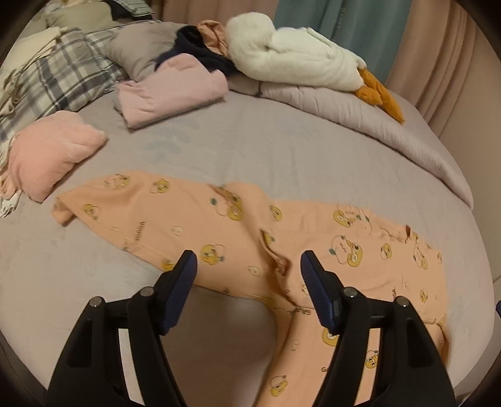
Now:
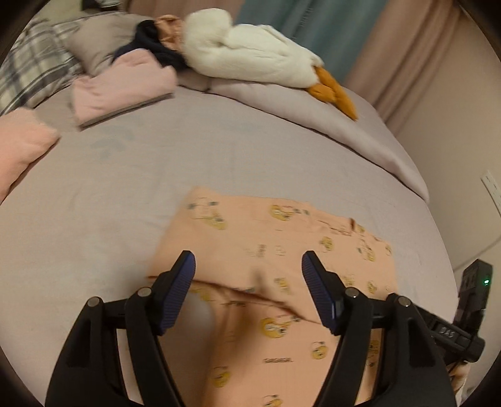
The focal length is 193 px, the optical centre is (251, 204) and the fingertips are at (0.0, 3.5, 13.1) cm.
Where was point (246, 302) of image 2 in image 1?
[311, 309]
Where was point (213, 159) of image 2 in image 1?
[275, 163]
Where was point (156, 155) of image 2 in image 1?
[216, 158]
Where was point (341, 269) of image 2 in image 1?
[397, 277]
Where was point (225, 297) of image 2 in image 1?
[291, 304]
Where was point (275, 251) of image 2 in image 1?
[338, 258]
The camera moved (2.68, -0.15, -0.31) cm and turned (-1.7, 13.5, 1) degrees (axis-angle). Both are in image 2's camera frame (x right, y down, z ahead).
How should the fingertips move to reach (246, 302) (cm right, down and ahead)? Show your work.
Same point in image 1: (311, 309)
Lens distortion: too large to triangulate
Depth by eye ≈ 18.4 cm
Right of the camera ≈ -0.5 cm
Down from the camera ≈ 10.3 cm
From the fingertips = (right, down, depth) − fingertips = (-0.5, 10.3, 18.4) − (0.0, 3.5, 13.1) = (-0.5, 6.8, 5.3) cm
If I closed now, would that point be between the fingertips? no
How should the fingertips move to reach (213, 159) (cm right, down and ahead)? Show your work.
Same point in image 1: (275, 163)
Lens distortion: too large to triangulate
Depth by eye ≈ 30.8 cm
Right of the camera ≈ -6.2 cm
Down from the camera ≈ -7.5 cm
From the fingertips = (right, down, depth) − fingertips = (-6.2, -7.5, 30.8) − (0.0, 3.5, 13.1) = (-6.2, -11.0, 17.7) cm
If I closed now, would that point be between the fingertips? no
